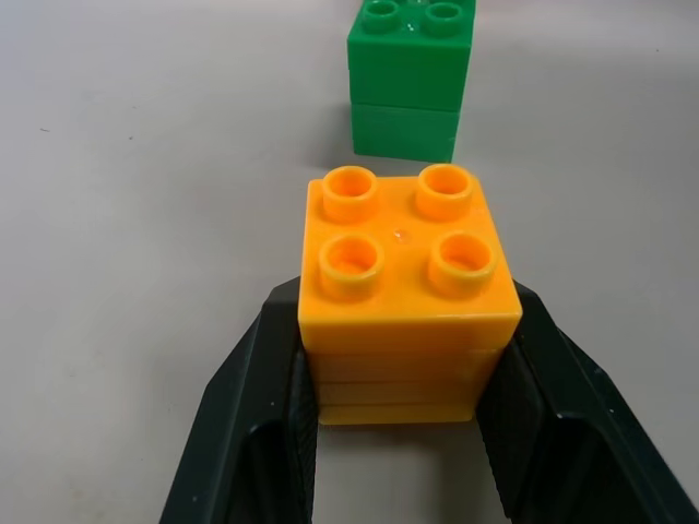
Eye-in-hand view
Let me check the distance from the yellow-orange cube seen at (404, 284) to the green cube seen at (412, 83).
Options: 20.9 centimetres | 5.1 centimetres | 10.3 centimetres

5.1 centimetres

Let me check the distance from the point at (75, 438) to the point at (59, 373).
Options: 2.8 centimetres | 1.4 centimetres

1.4 centimetres

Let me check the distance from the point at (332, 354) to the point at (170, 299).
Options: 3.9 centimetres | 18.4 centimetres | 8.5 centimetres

3.9 centimetres

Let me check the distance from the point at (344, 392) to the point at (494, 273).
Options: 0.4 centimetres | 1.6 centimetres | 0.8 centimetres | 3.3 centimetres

3.3 centimetres

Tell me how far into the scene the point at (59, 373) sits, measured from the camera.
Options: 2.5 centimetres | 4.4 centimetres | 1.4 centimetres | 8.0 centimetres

8.0 centimetres

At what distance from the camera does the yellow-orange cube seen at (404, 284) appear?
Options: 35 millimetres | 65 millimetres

65 millimetres

